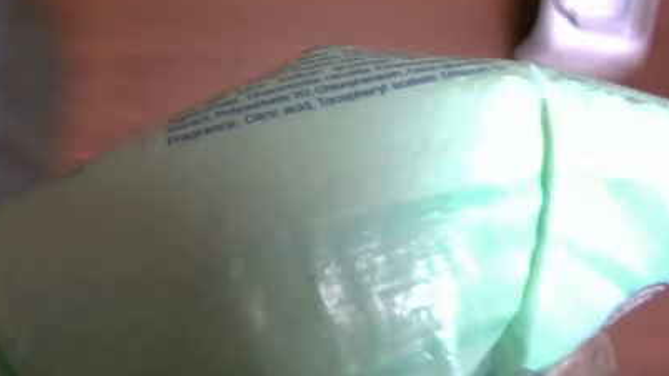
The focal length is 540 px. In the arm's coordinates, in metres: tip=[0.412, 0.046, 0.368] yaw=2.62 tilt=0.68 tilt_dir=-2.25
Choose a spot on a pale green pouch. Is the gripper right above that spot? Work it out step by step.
Pale green pouch: at (375, 247)
Spot straight below the gripper: (271, 324)
Gap right in the image ≈ 0.013 m
Gap up in the image ≈ 0.014 m
Image right, in the arm's axes = (cos(yaw), sin(yaw)) = (cos(2.62), sin(2.62)) = (-0.867, 0.498)
Image up, in the arm's axes = (-sin(yaw), cos(yaw)) = (-0.498, -0.867)
Move = gap right × image right + gap up × image up = 0.013 × (-0.867, 0.498) + 0.014 × (-0.498, -0.867) = (-0.018, -0.006) m
Goal = tip + move = (0.412, 0.046) + (-0.018, -0.006) = (0.394, 0.040) m
Length of the move = √((-0.018)² + (-0.006)²) = 0.019 m
Lined up (within 0.02 m)? 0.019 < 0.02, so yes
